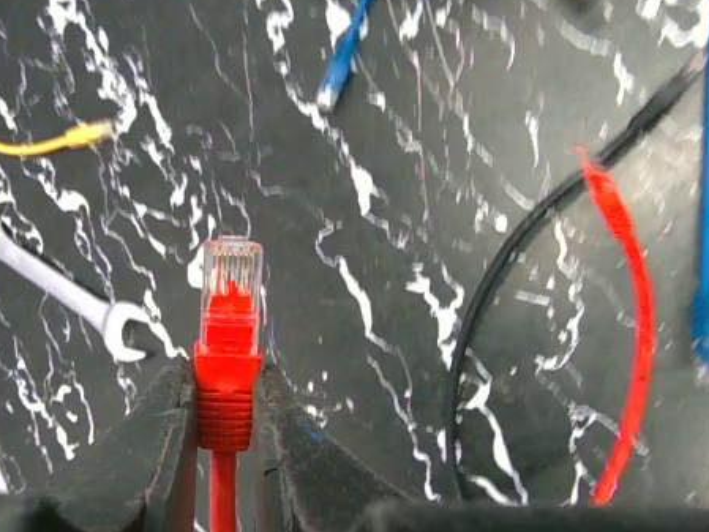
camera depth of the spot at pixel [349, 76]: 436mm
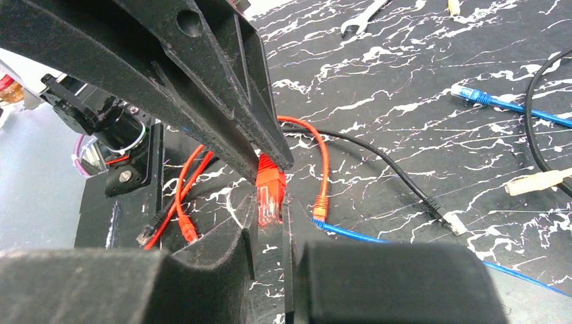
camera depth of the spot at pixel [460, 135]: 330mm
